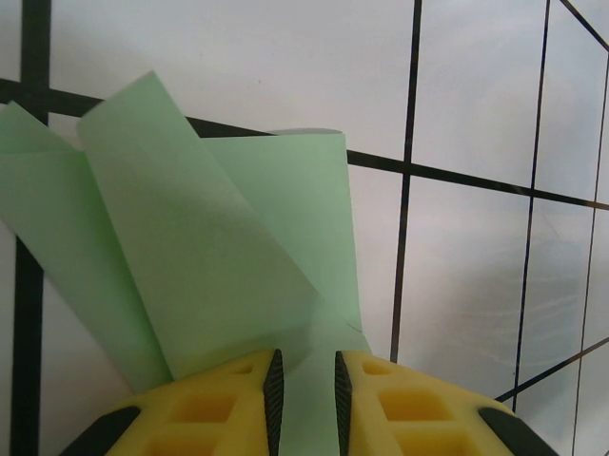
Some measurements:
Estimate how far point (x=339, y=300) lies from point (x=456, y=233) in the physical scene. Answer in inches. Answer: about 2.5 inches
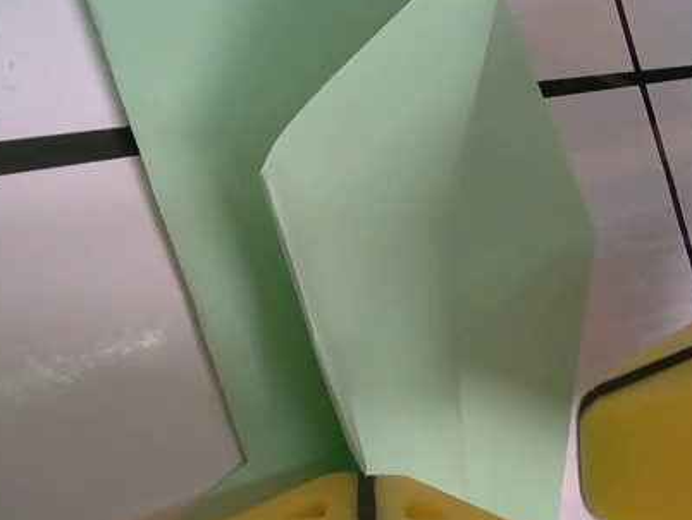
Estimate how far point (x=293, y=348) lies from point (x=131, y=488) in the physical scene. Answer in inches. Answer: about 1.1 inches
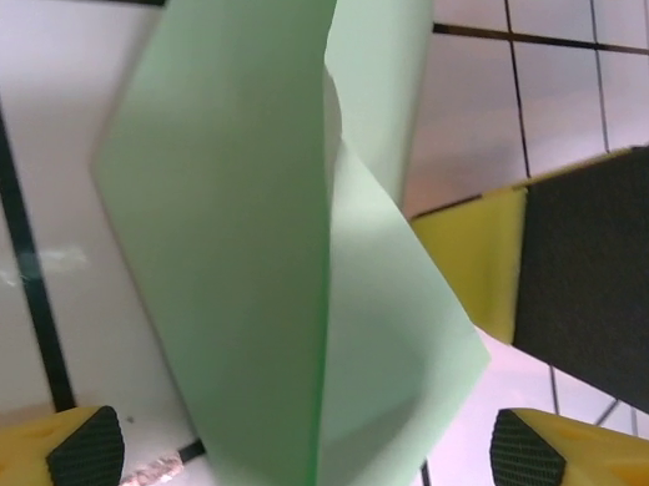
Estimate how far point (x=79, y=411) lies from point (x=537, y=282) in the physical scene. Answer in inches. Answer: about 3.7 inches
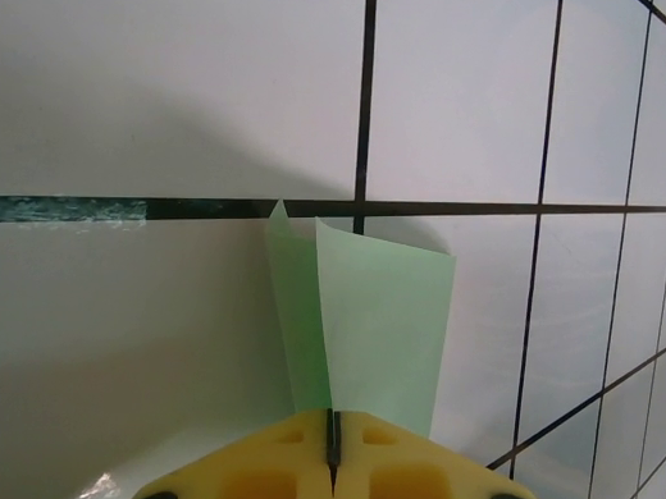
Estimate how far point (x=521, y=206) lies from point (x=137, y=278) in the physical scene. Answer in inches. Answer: about 5.6 inches
